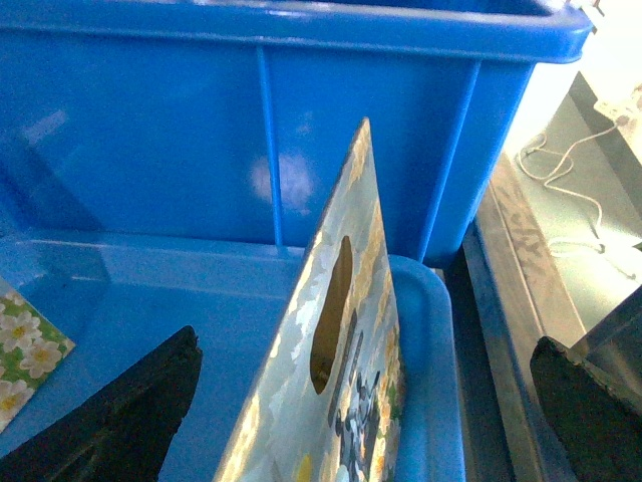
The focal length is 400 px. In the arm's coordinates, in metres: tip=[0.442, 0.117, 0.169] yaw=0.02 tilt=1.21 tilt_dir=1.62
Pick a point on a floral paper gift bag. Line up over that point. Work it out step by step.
Floral paper gift bag: pixel (322, 412)
Going straight down, the gripper lands at: (366, 405)
Offset right in the image: about -0.011 m
Offset up in the image: about -0.016 m
Image right, in the arm's axes = (cos(yaw), sin(yaw)) = (cos(0.02), sin(0.02)) = (1.000, 0.020)
Image up, in the arm's axes = (-sin(yaw), cos(yaw)) = (-0.020, 1.000)
Move = offset right * image right + offset up * image up = -0.011 * (1.000, 0.020) + (-0.016) * (-0.020, 1.000) = (-0.011, -0.016) m
Target = tip + move = (0.442, 0.117) + (-0.011, -0.016) = (0.431, 0.101) m
Distance to move = sqrt((-0.011)^2 + (-0.016)^2) = 0.019 m
Already lined up (within 0.02 m)? 0.019 < 0.02, so yes
